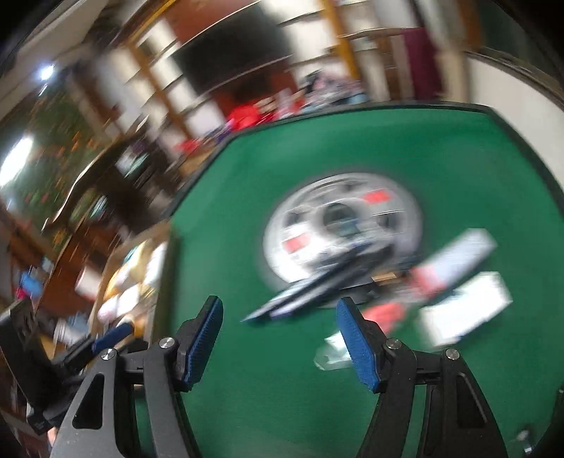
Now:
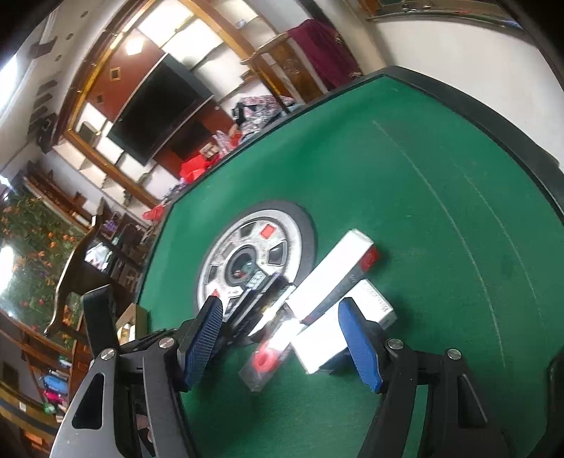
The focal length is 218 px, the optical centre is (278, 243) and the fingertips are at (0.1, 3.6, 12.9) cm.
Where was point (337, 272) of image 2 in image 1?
[467, 257]
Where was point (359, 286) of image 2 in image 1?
[486, 275]
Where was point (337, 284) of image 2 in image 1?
[466, 268]
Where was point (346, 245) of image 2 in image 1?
[476, 237]
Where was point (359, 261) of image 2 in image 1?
[486, 255]
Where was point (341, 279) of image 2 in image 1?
[470, 265]
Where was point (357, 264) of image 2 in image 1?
[484, 257]
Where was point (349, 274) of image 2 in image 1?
[476, 263]
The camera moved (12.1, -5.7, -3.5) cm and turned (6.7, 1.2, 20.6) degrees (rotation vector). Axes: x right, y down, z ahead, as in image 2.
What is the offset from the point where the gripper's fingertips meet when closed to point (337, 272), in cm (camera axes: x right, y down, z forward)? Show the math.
Same point in image 1: (467, 257)
Lens distortion: too large to triangulate
Depth: about 18.6 cm
Right of the camera: about 5.2 cm
Down from the camera: about 2.6 cm
From the fingertips = (right, down, depth) - fingertips = (5.2, 2.6, 18.6) - (0.1, 3.6, 12.9) = (5.1, -1.0, 5.7) cm
Would closing now pinch that exact spot? no
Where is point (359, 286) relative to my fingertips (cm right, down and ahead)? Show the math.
Same point in image 1: (486, 275)
Lens distortion: too large to triangulate
Depth: about 16.0 cm
Right of the camera: about 6.3 cm
Down from the camera: about 3.3 cm
From the fingertips = (right, down, depth) - fingertips = (6.3, 3.3, 16.0) - (0.1, 3.6, 12.9) = (6.2, -0.3, 3.1) cm
Would closing now pinch that exact spot? no
